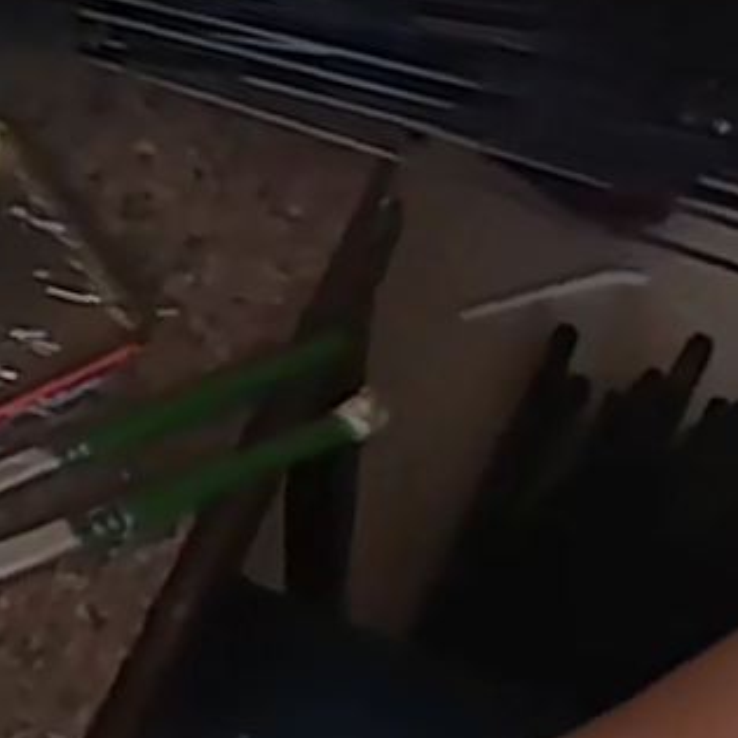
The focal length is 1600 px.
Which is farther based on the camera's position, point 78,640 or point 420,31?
point 420,31

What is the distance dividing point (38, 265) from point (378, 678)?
0.242 m

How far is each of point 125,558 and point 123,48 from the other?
0.207 metres

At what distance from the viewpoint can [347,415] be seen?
513 mm

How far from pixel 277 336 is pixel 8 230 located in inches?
4.25

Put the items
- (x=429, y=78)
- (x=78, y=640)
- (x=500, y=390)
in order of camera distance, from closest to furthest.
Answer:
(x=78, y=640)
(x=429, y=78)
(x=500, y=390)

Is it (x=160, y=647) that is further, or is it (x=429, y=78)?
(x=429, y=78)

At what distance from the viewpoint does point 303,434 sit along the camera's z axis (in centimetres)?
51.2

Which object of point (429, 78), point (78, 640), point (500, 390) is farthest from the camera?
point (500, 390)

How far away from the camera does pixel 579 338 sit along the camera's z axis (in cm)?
149.8

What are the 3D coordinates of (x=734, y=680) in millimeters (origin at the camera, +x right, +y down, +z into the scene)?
(88, 76, 408)

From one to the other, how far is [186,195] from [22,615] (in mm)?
170

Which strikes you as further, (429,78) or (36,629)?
(429,78)

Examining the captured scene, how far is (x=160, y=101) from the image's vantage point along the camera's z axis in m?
0.597

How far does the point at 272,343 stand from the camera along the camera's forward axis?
0.533m

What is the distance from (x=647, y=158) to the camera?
0.586 metres

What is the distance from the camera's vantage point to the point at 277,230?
1.881 feet

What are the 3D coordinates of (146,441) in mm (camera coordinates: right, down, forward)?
(-72, 23, 510)

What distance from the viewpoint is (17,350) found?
529mm

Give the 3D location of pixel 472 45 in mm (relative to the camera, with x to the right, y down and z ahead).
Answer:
(37, -117, 579)

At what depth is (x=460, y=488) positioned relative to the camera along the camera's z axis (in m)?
1.489

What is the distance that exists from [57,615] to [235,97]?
0.211 m

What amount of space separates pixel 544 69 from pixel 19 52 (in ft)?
0.645
